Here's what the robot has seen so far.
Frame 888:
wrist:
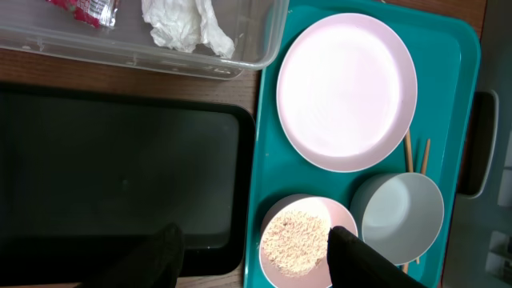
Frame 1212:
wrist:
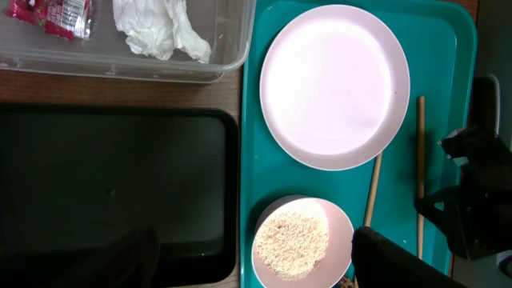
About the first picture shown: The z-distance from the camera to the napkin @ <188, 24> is 247mm.
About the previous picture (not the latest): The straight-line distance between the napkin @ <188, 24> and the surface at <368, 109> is 239mm.
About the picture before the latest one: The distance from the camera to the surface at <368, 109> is 337mm.
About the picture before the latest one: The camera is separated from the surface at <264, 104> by 303mm.
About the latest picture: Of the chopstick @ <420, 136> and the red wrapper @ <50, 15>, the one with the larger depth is the chopstick.
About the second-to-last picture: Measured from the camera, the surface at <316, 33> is 300mm away.
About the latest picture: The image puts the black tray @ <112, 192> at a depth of 283mm.
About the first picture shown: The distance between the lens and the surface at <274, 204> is 318mm.
